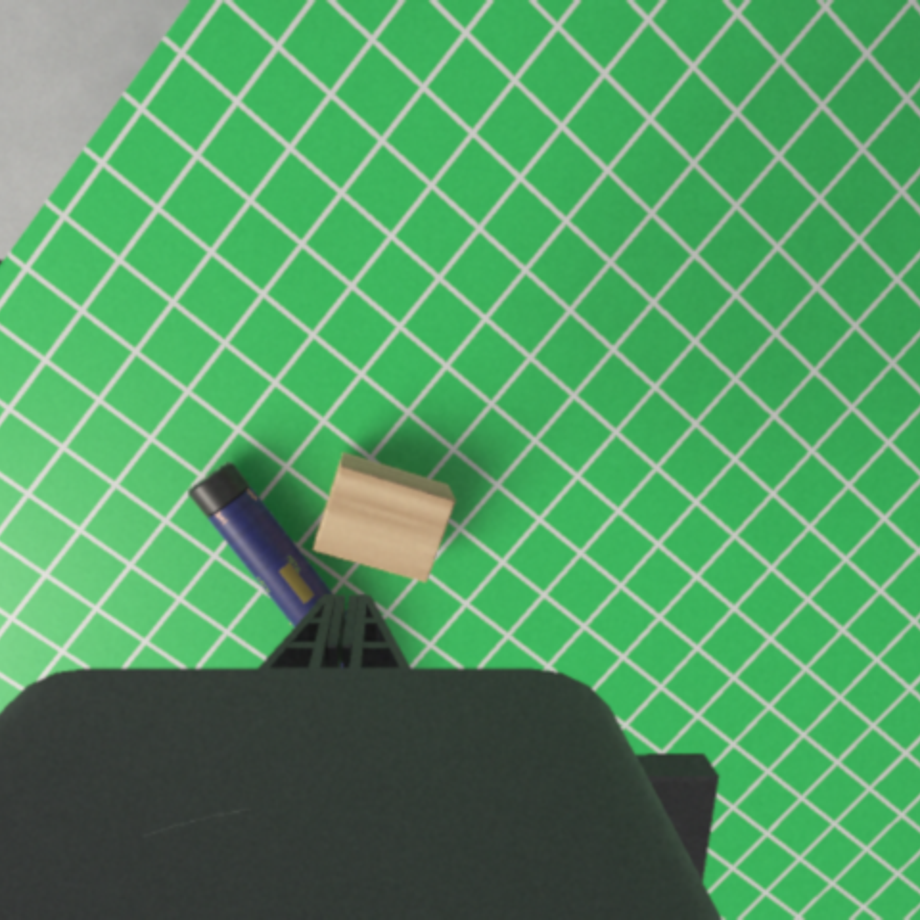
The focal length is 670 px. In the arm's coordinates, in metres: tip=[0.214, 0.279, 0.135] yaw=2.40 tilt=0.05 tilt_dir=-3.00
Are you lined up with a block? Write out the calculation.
Block: at (384, 518)
Going straight down, the gripper lands at: (352, 534)
Gap right in the picture ≈ 0.011 m
Gap up in the picture ≈ 0.006 m
Picture right, in the arm's axes = (cos(yaw), sin(yaw)) = (cos(2.40), sin(2.40)) = (-0.737, 0.675)
Picture up, in the arm's axes = (-sin(yaw), cos(yaw)) = (-0.675, -0.737)
Move = gap right × picture right + gap up × picture up = 0.011 × (-0.737, 0.675) + 0.006 × (-0.675, -0.737) = (-0.012, 0.003) m
New position = tip + move = (0.214, 0.279) + (-0.012, 0.003) = (0.202, 0.282) m
Length of the move = √((-0.012)² + 0.003²) = 0.012 m
Lined up (within 0.02 m)? 0.012 < 0.02, so yes
